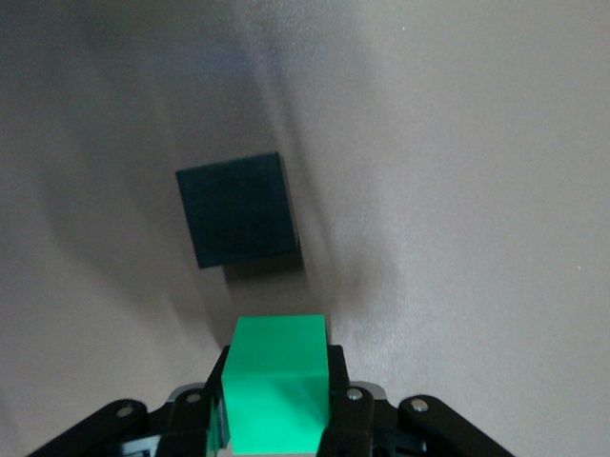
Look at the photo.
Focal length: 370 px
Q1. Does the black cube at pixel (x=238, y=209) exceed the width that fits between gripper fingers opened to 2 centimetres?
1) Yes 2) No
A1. 1

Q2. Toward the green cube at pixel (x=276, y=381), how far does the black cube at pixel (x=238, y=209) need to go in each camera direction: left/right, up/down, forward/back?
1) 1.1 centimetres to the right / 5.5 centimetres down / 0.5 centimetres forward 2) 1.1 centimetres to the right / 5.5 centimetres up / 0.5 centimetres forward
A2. 1

